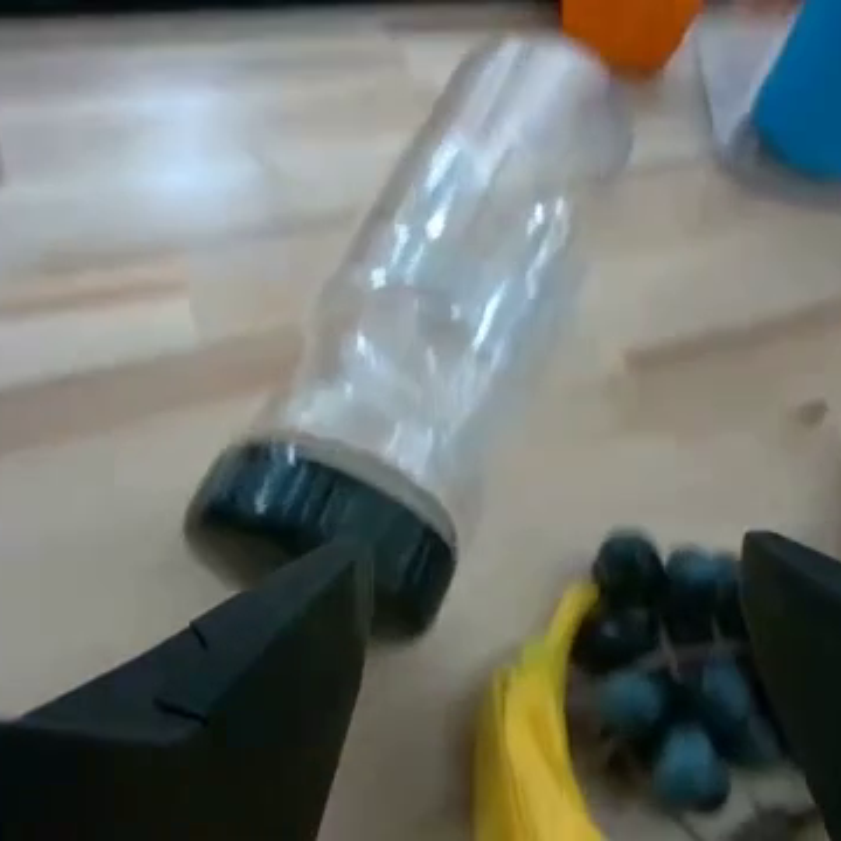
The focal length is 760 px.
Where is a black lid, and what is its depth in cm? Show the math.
Pixel: (279, 498)
Edge pixels: (205, 475), (443, 594)
Apparent size = sqrt((443 - 205)^2 + (594 - 475)^2) = 266 px
Physical size: about 6.3 cm
Depth = focal length * physical size / apparent size = 760 * 6.3 / 266 = 18.0 cm
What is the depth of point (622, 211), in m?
0.340
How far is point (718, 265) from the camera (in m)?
0.337
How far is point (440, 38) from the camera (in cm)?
37.7
